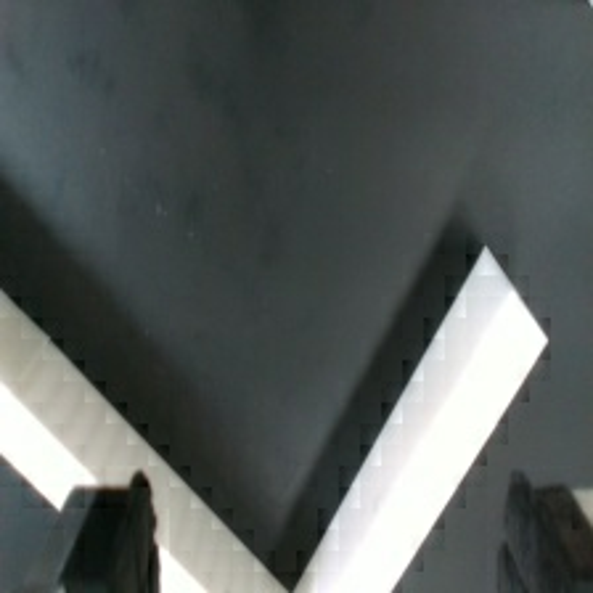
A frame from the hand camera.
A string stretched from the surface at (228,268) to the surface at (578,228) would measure sixteen centimetres.
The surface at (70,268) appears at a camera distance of twenty centimetres.
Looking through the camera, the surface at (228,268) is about twenty centimetres away.
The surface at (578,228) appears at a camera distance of nineteen centimetres.
